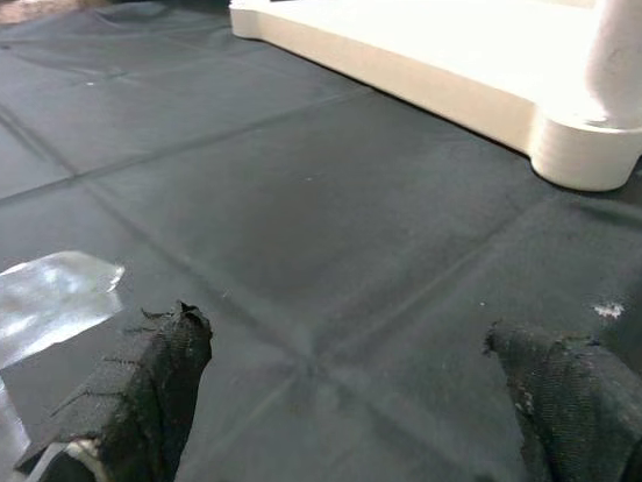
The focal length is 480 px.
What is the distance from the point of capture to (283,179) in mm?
281

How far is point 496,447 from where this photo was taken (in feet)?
0.452

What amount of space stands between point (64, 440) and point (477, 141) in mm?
313

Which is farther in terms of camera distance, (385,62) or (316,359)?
(385,62)

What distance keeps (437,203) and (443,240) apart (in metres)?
0.036

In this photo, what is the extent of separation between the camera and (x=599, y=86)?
25.1cm

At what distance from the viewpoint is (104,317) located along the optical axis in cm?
18.5

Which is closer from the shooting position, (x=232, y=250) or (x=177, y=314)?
(x=177, y=314)

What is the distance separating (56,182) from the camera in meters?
0.279

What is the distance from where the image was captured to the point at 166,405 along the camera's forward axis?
0.265 feet

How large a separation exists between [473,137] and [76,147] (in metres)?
0.269

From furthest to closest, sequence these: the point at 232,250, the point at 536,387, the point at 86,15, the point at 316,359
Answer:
the point at 86,15 > the point at 232,250 > the point at 316,359 > the point at 536,387

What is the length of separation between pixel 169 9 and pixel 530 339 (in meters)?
0.796

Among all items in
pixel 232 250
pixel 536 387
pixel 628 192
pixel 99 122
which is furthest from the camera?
pixel 99 122

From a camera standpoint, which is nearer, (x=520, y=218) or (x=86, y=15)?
(x=520, y=218)

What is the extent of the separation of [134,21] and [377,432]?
699mm

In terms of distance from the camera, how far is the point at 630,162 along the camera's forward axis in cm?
26.1

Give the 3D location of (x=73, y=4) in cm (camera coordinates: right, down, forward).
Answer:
(-46.3, -44.3, 90.4)

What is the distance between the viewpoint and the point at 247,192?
0.269 m

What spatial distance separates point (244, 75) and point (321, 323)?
345 millimetres

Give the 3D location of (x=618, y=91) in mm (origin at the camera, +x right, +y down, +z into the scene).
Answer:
(155, -78, 249)

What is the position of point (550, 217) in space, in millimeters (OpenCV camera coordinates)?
(117, -12, 243)

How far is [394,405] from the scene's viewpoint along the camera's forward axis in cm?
15.1
